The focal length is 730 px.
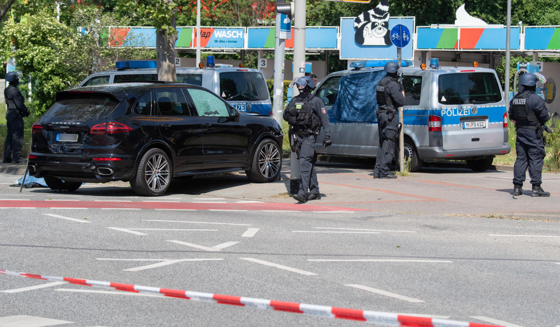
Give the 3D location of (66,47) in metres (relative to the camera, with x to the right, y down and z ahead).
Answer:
(-7.85, -4.24, 26.94)

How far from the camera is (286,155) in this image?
57.9 ft

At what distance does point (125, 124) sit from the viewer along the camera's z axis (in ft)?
33.2

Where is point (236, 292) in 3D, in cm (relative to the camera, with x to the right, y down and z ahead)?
(-32, 94, 533)

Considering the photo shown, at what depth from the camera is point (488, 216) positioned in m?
9.16

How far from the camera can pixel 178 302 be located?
201 inches

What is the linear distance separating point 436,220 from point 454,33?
90.0ft

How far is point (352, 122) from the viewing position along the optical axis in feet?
48.4

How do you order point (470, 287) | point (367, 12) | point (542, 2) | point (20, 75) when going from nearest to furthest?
1. point (470, 287)
2. point (20, 75)
3. point (367, 12)
4. point (542, 2)

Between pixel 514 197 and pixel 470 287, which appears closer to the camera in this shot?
pixel 470 287

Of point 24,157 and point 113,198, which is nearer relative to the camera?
point 113,198

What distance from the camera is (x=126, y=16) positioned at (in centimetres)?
1373

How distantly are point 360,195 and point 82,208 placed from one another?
4.06 metres

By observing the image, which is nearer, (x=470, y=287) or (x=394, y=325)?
(x=394, y=325)

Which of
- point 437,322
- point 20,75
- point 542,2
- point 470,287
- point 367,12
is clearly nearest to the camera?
point 437,322

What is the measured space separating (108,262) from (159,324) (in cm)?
192

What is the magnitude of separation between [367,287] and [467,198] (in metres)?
5.49

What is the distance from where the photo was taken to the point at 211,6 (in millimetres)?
37062

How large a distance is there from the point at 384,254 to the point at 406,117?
750cm

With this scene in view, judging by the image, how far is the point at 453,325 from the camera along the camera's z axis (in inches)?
159

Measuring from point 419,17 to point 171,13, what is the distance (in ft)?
137

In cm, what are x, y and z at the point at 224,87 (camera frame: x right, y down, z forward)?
(-110, -152, 1462)

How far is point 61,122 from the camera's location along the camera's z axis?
10.3m
